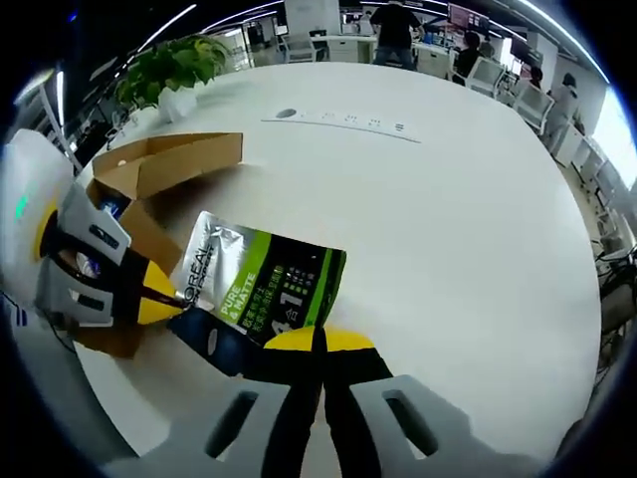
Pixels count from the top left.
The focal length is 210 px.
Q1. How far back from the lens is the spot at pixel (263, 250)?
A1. Approximately 15.2 centimeters.

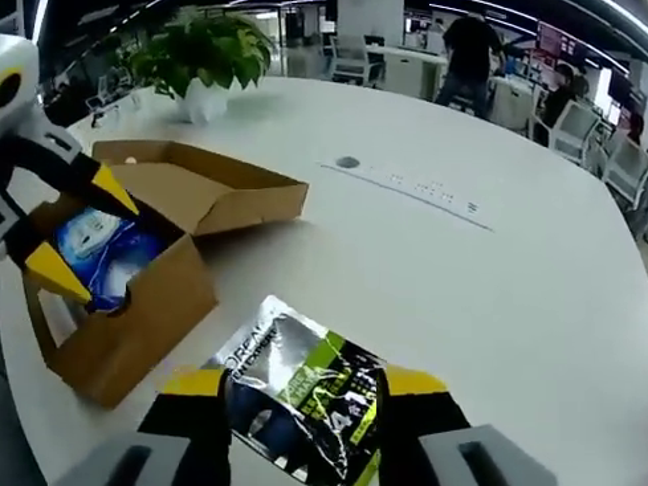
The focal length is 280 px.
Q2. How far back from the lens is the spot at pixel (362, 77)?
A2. Approximately 278.5 centimeters.

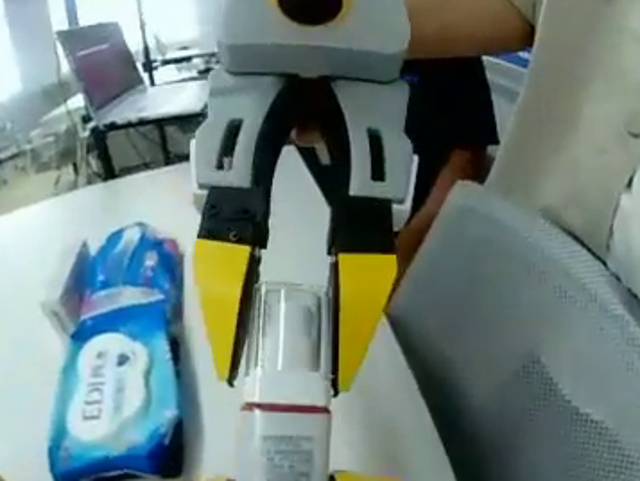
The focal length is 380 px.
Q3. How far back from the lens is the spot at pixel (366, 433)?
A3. Approximately 26.8 centimeters.

